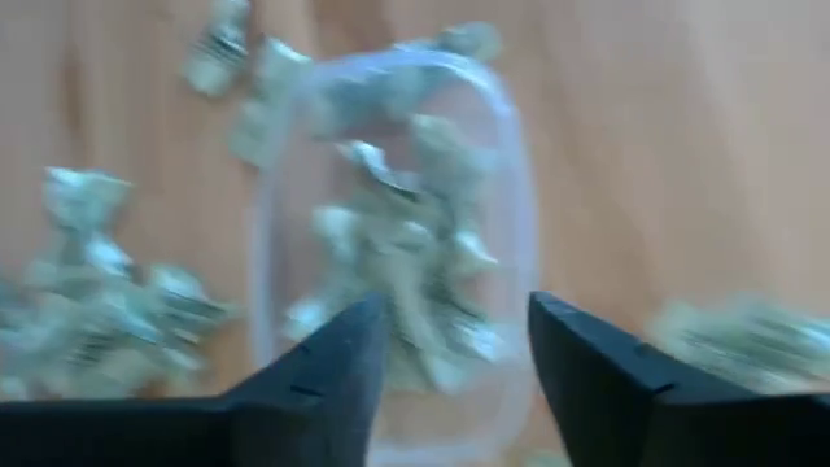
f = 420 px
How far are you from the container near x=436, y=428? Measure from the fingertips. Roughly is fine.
Approximately 10 centimeters
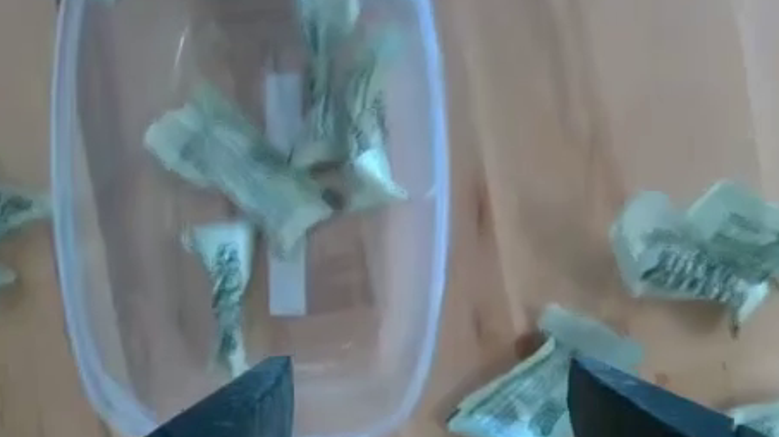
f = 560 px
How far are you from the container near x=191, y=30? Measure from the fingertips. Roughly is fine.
Approximately 15 centimeters
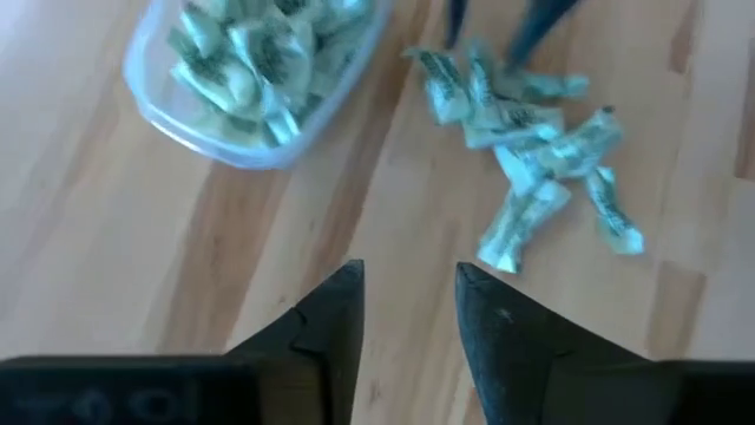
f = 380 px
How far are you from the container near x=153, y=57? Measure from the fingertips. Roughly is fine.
Approximately 18 centimeters
